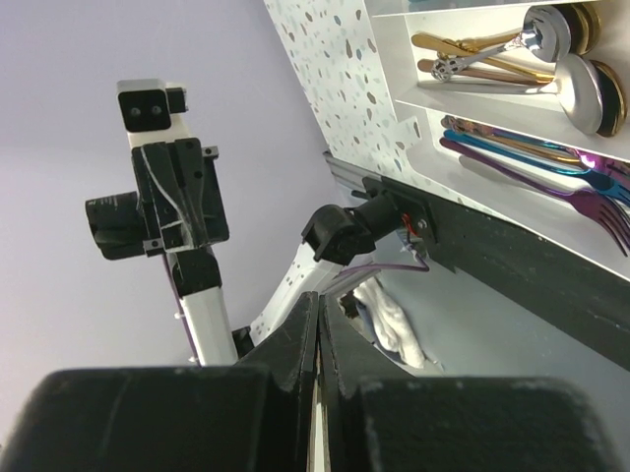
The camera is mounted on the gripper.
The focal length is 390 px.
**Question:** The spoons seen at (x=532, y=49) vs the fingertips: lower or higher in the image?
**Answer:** The spoons seen at (x=532, y=49) is higher in the image.

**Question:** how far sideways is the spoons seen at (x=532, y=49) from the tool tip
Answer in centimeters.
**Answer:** From here, 12.7 centimeters right.

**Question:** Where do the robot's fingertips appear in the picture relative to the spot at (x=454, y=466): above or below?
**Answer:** The robot's fingertips appear above the spot at (x=454, y=466) in the picture.

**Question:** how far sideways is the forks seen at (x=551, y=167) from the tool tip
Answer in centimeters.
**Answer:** From here, 16.7 centimeters right.

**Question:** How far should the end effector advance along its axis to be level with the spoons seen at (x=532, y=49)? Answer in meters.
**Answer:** Approx. 0.154 meters.

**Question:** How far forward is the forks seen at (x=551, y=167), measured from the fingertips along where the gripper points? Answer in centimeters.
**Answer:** Approximately 13.8 centimeters.

